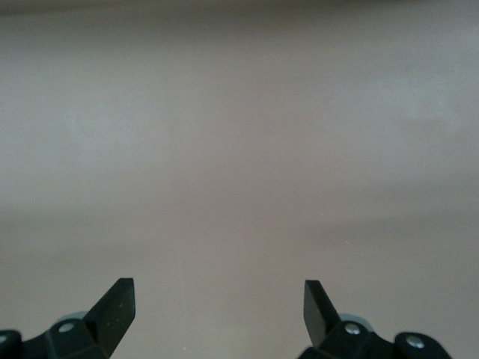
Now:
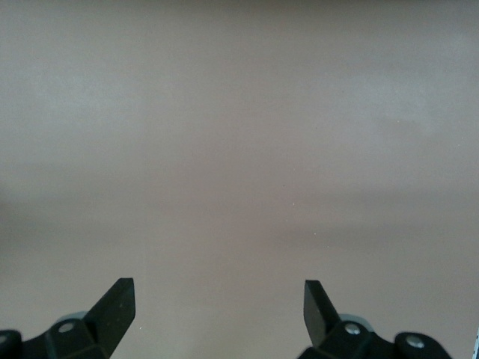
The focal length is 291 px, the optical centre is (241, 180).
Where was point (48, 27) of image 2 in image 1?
[78, 75]
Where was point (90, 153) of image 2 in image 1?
[123, 185]
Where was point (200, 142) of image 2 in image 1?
[225, 164]
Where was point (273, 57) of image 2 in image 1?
[287, 75]
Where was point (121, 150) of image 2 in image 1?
[152, 179]
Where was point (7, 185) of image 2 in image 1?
[53, 222]
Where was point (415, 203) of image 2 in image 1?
[450, 202]
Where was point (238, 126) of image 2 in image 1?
[259, 145]
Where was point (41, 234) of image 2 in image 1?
[86, 264]
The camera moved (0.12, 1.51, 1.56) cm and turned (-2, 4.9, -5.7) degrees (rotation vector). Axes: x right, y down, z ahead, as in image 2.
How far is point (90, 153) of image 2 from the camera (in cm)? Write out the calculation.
In image 1: (123, 185)
Lens distortion: small
With the camera's turn undone = (123, 185) rotated by (2, -4.9, 5.7) degrees = (93, 161)
Disparity in y = 161 − 153 = 8 px, too small to triangulate
Estimated depth ≈ 56.0 cm
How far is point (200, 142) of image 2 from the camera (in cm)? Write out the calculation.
In image 1: (225, 164)
Lens distortion: small
With the camera's turn undone = (225, 164) rotated by (2, -4.9, 5.7) degrees = (202, 151)
Disparity in y = 151 − 142 = 9 px, too small to triangulate
Estimated depth ≈ 56.6 cm
